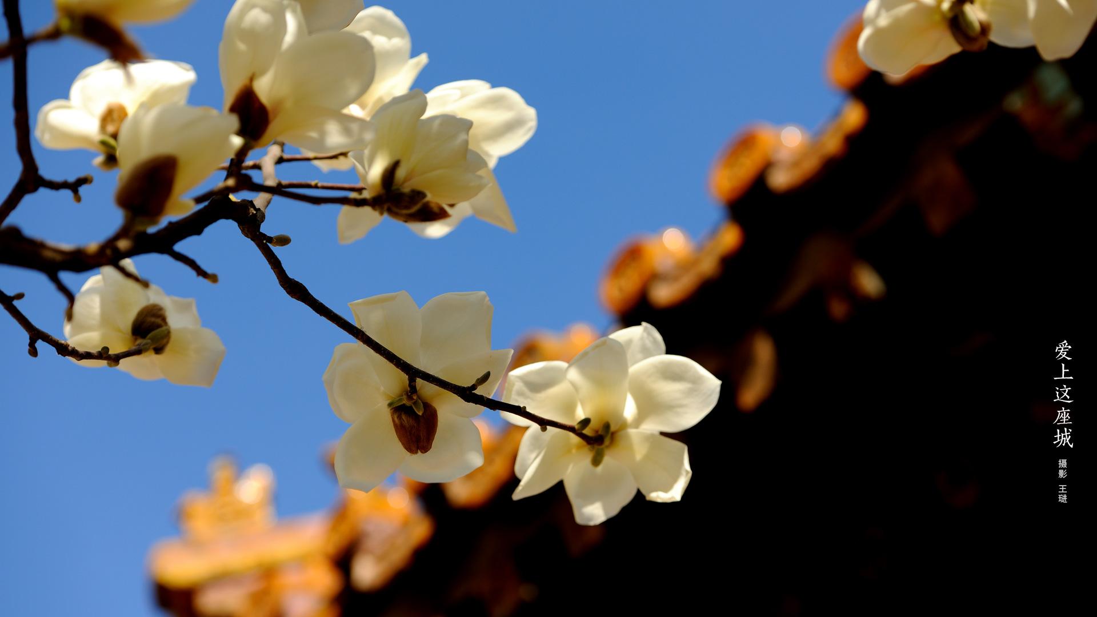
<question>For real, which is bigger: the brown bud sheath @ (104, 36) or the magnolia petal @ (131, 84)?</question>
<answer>magnolia petal</answer>
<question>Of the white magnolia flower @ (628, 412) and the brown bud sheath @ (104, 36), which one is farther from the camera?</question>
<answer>white magnolia flower</answer>
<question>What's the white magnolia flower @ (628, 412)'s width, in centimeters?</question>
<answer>12.0</answer>
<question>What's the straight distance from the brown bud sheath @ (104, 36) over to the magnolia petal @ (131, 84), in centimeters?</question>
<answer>17.1</answer>
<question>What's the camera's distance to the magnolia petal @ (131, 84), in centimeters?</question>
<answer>68.1</answer>
